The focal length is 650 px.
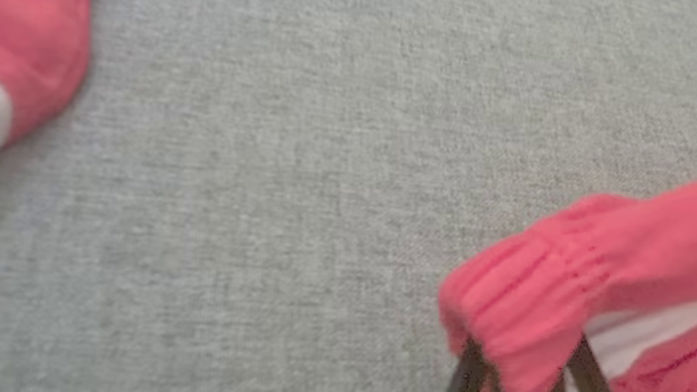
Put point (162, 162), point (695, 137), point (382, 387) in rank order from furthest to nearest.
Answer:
1. point (695, 137)
2. point (162, 162)
3. point (382, 387)

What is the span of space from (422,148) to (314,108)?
25 millimetres

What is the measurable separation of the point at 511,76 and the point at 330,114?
2.04 inches

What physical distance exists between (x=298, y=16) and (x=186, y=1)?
0.082 feet

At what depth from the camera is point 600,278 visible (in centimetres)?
9.2

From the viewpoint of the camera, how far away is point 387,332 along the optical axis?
125mm

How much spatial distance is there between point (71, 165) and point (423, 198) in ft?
0.22

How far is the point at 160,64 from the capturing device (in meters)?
0.16

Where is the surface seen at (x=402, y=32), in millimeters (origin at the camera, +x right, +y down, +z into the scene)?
(15, -43, 177)

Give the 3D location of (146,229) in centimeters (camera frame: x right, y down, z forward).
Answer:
(-3.6, 0.7, 13.2)

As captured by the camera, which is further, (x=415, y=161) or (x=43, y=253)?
(x=415, y=161)

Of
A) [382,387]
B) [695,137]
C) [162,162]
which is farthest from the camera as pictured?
[695,137]

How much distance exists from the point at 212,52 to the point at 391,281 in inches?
2.71

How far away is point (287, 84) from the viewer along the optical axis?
0.524ft

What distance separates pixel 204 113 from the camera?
151mm

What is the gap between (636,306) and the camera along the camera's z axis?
0.10 metres

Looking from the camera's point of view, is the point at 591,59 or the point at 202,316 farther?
the point at 591,59

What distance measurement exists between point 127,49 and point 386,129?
5.7 cm

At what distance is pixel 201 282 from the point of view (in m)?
0.13

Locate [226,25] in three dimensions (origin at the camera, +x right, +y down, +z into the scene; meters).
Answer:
(-0.027, -0.039, 0.168)

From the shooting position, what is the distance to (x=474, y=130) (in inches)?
6.27

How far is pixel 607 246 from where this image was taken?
93 mm
